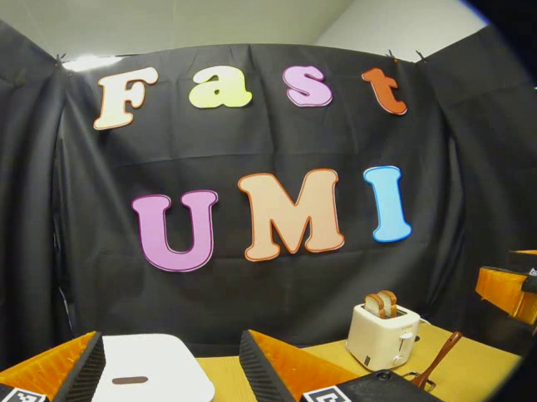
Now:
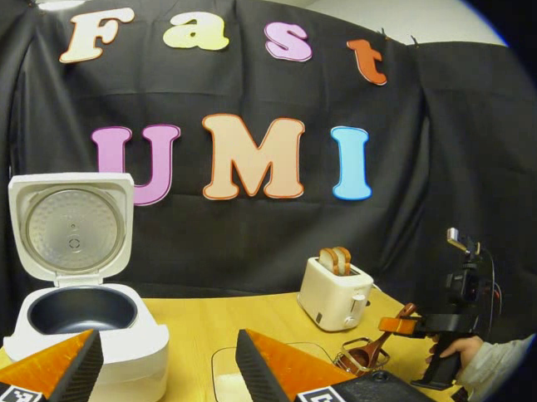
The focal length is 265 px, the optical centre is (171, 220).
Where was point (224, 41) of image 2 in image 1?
[248, 96]
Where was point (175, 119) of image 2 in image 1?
[211, 183]
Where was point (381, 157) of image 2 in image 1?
[415, 191]
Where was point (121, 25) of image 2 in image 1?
[147, 87]
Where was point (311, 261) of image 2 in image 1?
[357, 308]
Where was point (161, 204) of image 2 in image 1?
[205, 269]
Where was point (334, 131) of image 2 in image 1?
[367, 174]
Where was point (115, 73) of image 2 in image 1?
[149, 139]
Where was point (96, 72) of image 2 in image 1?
[130, 139]
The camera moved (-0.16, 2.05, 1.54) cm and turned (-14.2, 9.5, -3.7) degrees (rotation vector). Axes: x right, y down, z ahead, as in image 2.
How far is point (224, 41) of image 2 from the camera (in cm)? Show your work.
Same point in image 1: (248, 96)
Lens distortion: too large to triangulate
Estimated depth ≈ 68.5 cm
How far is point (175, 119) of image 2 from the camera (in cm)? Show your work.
Same point in image 1: (211, 183)
Lens distortion: too large to triangulate
Estimated depth ≈ 76.6 cm
